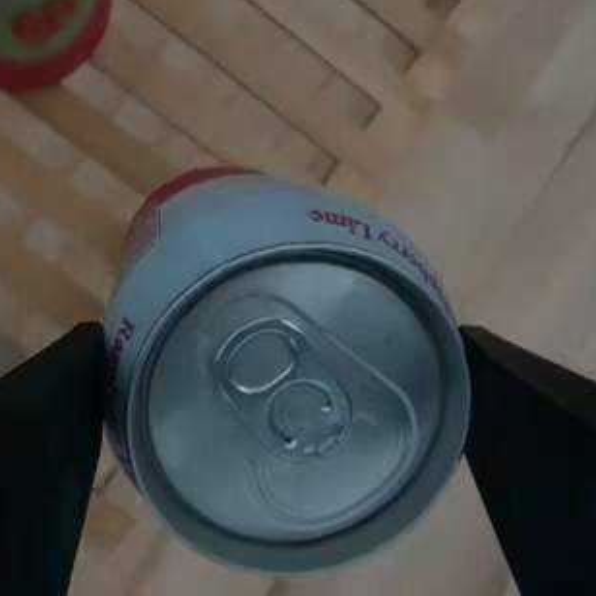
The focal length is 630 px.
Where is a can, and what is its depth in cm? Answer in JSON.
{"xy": [287, 422], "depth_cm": 9.3}
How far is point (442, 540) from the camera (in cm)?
40.7
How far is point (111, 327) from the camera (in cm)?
9.7
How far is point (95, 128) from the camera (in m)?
0.219
